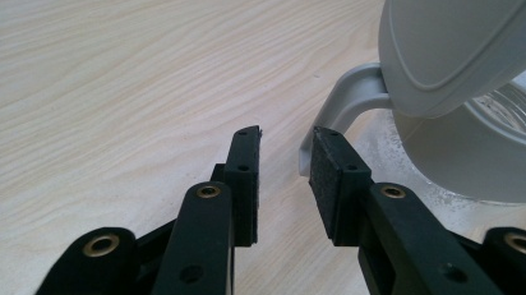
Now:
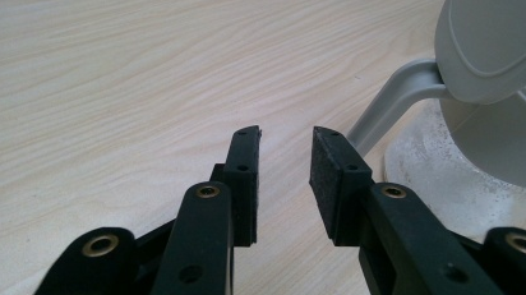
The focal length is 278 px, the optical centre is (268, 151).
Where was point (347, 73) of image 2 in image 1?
[306, 72]
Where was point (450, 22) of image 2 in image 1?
[391, 24]
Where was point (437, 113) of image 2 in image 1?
[389, 118]
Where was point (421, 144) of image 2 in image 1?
[377, 152]
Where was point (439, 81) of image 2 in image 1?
[384, 89]
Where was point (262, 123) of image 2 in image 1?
[213, 135]
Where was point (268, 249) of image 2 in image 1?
hidden
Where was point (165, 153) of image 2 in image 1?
[103, 179]
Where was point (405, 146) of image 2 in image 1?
[362, 152]
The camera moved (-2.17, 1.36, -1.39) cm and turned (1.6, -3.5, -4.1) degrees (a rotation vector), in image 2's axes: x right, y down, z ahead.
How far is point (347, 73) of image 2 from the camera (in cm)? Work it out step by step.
In image 1: (306, 72)
Lens distortion: small
With the camera's turn undone = (306, 72) rotated by (-1.6, 3.5, 4.1) degrees = (328, 83)
Parallax in x = 328 − 347 = -19 px
Pixels from centre = 328 − 268 = 60 px
Depth = (focal length × move right − pixels from centre × move ahead) ÷ parallax = (278 × (-2.17) − 60 × (-1.39)) ÷ (-19) = (-603.26 − (-83.4)) ÷ (-19) = -519.86 ÷ (-19) = 27.4 cm
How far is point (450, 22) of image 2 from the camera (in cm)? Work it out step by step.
In image 1: (391, 24)
Lens distortion: small
With the camera's turn undone = (391, 24) rotated by (-1.6, 3.5, 4.1) degrees = (419, 39)
Parallax in x = 419 − 450 = -31 px
Pixels from centre = 419 − 268 = 151 px
Depth = (focal length × move right − pixels from centre × move ahead) ÷ parallax = (278 × (-2.17) − 151 × (-1.39)) ÷ (-31) = (-603.26 − (-209.89)) ÷ (-31) = -393.37 ÷ (-31) = 12.7 cm
